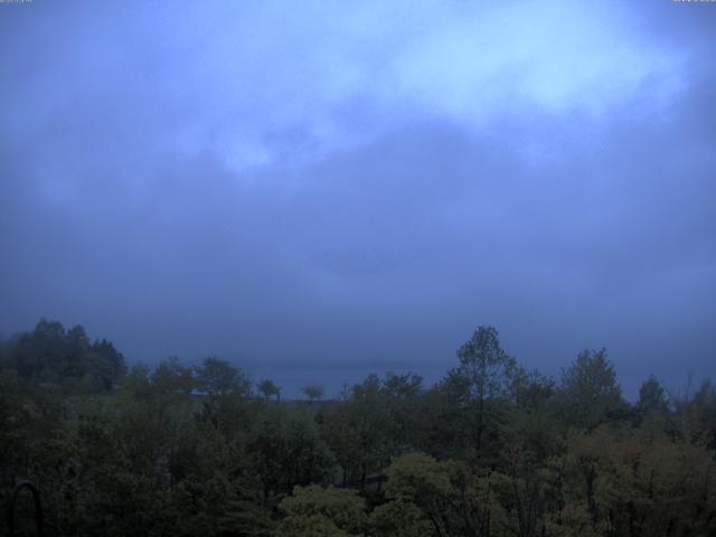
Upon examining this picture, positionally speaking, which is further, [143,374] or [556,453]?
[143,374]

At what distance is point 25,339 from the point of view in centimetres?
6606

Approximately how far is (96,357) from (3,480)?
6136 cm

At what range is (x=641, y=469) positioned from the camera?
1426 cm

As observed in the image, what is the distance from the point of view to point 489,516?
1295 centimetres

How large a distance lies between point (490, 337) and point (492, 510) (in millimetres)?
14703

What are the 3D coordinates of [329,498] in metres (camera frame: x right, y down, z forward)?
(-0.69, 5.53, 13.88)

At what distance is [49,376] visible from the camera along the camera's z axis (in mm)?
54812

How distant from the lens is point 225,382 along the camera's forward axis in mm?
30062

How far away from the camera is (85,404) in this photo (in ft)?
68.5

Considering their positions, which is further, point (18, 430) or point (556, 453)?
point (556, 453)

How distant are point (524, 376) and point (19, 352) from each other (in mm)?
51355

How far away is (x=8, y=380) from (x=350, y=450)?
50.4 ft

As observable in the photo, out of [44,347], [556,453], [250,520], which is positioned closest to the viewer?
[250,520]

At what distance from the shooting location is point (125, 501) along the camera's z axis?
15234 mm

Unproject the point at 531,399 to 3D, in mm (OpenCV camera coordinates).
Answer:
(9243, 6985, 30625)

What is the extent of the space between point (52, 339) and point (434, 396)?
55.4m

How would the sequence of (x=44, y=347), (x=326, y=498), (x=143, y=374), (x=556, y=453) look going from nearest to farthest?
(x=326, y=498) < (x=556, y=453) < (x=143, y=374) < (x=44, y=347)

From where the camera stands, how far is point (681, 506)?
48.1 feet

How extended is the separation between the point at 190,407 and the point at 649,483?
17371 millimetres

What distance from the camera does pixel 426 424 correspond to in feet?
94.8

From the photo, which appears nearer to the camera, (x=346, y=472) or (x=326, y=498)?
(x=326, y=498)

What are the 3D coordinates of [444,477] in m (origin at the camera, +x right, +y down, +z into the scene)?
(2.05, 4.94, 13.64)
